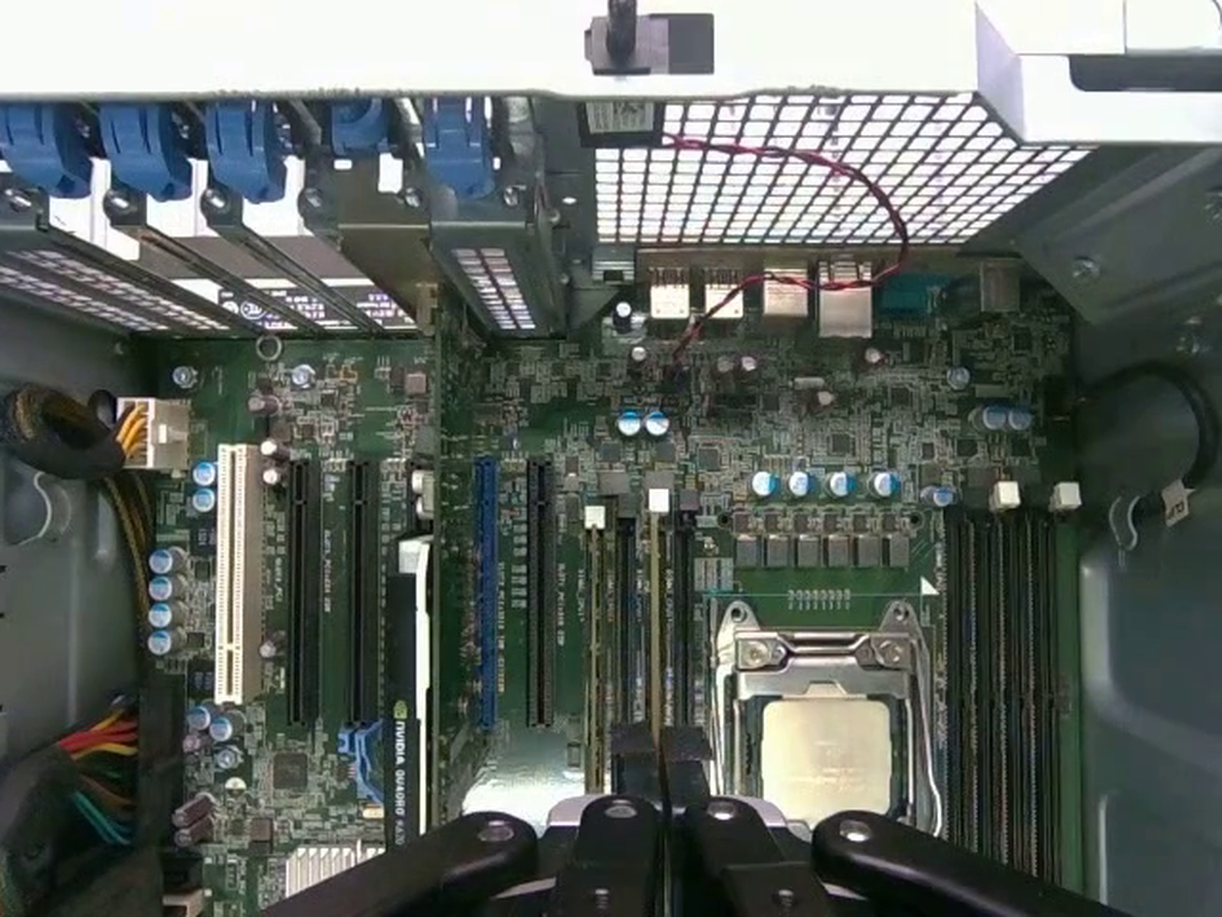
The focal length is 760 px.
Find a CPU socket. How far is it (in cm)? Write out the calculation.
Location: (827, 747)
Edge pixels: (714, 715), (930, 717)
Size in pixels = √((930 - 714)² + (717 - 715)²) = 216 px
Physical size ≈ 7.3 cm
Depth = focal length × physical size / size in pixels = 760 × 7.3 / 216 = 25.7 cm
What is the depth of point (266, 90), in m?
0.114
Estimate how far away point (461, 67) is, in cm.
11.4
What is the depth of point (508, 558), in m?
0.261
